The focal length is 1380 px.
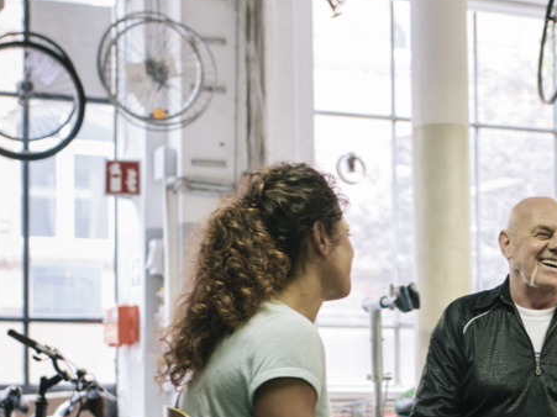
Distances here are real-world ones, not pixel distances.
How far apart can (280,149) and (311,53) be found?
92 centimetres

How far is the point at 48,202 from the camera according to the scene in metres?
11.4

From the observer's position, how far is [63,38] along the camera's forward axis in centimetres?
1133

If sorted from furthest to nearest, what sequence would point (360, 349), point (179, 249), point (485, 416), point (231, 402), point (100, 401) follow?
point (360, 349) > point (179, 249) > point (100, 401) > point (485, 416) > point (231, 402)

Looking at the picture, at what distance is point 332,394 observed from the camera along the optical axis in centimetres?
1054

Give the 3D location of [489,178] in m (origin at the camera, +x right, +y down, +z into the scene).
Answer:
(1.95, -0.28, 12.66)

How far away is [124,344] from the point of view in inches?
402

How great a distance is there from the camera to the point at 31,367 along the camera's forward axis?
11.0 metres

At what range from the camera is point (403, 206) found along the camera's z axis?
39.8 feet

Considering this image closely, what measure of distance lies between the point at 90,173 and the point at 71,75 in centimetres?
264

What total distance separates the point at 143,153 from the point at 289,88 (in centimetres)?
145

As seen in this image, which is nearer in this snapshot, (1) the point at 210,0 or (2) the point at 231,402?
(2) the point at 231,402

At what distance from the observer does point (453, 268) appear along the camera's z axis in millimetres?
6534

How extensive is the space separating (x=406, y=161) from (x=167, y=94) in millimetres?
3249

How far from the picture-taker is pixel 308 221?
8.08 feet

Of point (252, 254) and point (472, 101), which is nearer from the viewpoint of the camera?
point (252, 254)

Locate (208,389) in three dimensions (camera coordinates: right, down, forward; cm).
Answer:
(-11, 30, 230)

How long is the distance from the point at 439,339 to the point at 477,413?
22cm

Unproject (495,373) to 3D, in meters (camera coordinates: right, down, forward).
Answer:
(0.56, 0.43, 3.54)

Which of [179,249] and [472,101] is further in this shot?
[472,101]

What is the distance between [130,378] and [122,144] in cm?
189

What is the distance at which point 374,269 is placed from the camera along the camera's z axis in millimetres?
12087

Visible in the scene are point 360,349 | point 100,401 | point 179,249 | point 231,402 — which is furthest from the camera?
point 360,349
